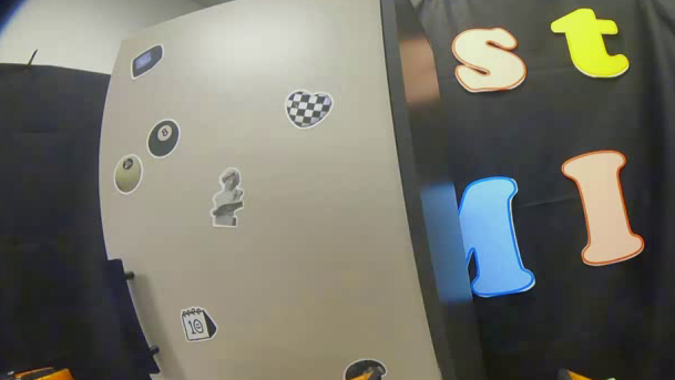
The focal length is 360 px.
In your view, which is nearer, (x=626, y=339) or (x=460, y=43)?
(x=626, y=339)

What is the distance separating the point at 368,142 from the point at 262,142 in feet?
0.36

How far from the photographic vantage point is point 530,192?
70.1 cm

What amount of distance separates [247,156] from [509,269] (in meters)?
0.61

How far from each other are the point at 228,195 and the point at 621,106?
88.8 centimetres

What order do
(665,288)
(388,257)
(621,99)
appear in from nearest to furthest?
(388,257) → (665,288) → (621,99)

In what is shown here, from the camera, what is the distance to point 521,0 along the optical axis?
32.15 inches

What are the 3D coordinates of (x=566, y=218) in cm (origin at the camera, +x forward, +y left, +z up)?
(66.5, -50.6, -6.5)

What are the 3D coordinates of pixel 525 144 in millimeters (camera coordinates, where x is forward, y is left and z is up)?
(724, -421, 130)

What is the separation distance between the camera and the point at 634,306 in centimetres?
57.1

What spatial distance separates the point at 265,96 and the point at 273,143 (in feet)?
0.19

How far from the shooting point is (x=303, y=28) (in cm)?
35.9

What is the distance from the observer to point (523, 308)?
0.67 metres

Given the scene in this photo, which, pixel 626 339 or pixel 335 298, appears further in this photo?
pixel 626 339

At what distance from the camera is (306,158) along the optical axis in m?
0.34

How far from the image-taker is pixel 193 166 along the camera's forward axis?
371 mm

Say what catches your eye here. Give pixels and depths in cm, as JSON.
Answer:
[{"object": "door", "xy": [266, 270], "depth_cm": 34.8}]

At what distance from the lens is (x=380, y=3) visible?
340mm
